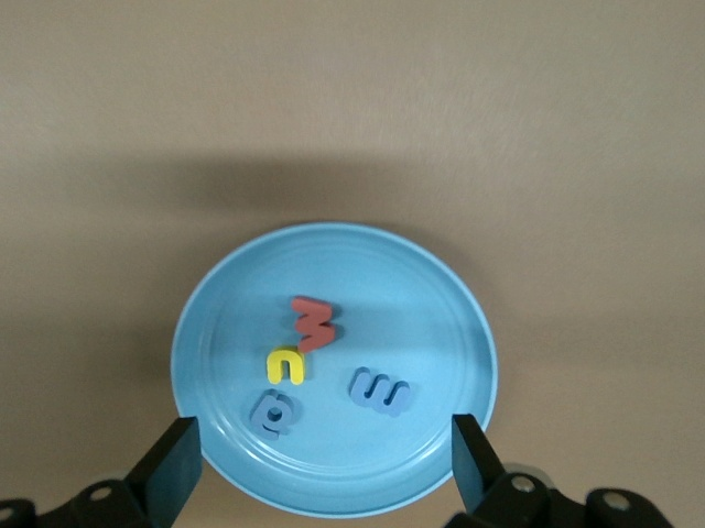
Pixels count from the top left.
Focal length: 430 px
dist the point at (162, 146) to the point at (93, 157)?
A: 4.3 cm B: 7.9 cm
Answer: A
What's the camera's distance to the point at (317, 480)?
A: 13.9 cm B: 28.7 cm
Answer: B
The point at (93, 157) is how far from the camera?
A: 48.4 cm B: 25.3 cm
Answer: B
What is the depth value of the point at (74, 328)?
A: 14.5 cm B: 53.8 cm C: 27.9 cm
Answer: C
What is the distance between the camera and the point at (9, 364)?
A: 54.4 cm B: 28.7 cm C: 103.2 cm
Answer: B
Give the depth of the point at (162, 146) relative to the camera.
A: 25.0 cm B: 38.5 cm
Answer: A
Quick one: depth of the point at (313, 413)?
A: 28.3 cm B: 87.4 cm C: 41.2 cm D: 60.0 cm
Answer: A
